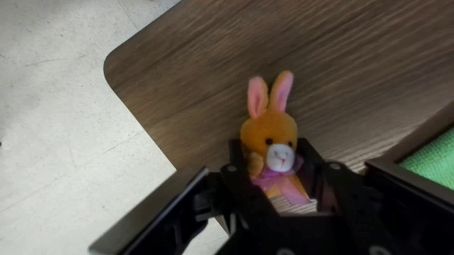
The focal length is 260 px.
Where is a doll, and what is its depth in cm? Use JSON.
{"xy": [268, 134], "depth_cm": 15.7}
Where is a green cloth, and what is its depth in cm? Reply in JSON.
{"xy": [429, 163], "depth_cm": 18.2}
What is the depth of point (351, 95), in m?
0.173
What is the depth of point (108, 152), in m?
1.028
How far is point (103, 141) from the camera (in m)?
1.009
